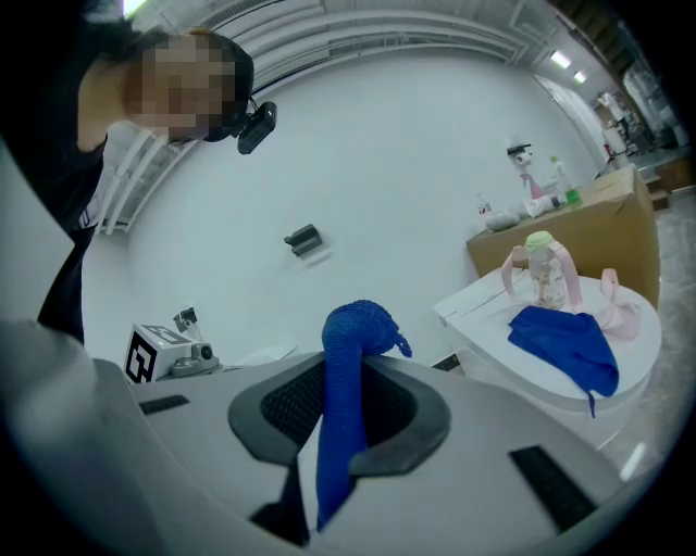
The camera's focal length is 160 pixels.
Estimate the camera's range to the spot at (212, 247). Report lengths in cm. ~97.6 cm
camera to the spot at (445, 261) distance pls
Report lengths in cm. ~82.3 cm
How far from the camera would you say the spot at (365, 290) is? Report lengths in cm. ~87.0 cm
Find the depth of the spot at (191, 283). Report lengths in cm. ~100.4 cm
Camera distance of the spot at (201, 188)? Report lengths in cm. ~99.5 cm
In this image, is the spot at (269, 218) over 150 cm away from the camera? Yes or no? no
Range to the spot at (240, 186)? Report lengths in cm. ~95.0 cm
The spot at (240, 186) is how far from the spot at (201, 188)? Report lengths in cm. ~46.0 cm
